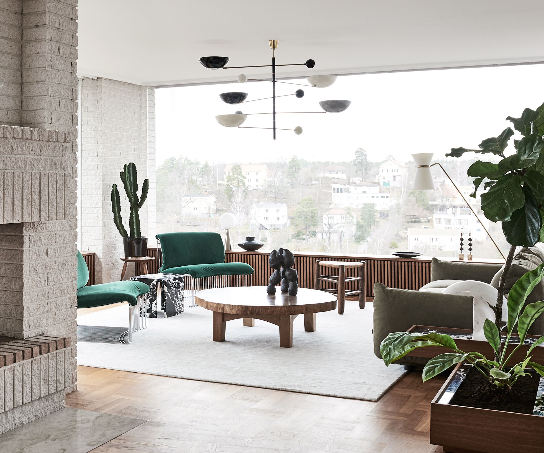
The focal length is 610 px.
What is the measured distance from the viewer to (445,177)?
7.37 m

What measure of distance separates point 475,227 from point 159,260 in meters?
4.10

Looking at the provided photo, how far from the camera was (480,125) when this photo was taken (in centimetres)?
709

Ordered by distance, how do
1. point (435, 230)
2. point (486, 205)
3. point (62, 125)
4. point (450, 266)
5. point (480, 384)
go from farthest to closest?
1. point (435, 230)
2. point (450, 266)
3. point (62, 125)
4. point (480, 384)
5. point (486, 205)

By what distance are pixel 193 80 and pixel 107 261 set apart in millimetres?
2627

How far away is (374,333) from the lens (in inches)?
166

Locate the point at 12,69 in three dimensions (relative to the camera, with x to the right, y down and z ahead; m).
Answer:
(-1.51, -0.91, 3.54)

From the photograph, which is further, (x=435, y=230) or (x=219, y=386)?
(x=435, y=230)

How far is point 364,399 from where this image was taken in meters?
3.63

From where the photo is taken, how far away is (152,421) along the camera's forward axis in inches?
130

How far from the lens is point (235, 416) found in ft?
11.1

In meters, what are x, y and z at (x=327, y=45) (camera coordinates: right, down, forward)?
(0.55, -1.82, 6.11)

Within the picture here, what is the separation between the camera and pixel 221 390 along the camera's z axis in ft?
12.6

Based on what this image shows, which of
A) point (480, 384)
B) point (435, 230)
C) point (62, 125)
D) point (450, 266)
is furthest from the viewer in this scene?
point (435, 230)

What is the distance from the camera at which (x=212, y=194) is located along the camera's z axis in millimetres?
8492

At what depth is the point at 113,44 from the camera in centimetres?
609

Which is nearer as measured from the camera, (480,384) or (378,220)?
(480,384)

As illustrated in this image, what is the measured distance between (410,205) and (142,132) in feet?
12.3

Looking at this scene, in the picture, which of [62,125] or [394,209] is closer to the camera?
[62,125]

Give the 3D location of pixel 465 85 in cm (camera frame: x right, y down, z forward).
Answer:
(226, -164, 713)

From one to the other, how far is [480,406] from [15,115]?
296 centimetres

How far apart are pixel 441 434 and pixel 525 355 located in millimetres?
989

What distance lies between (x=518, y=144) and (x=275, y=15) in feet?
10.1
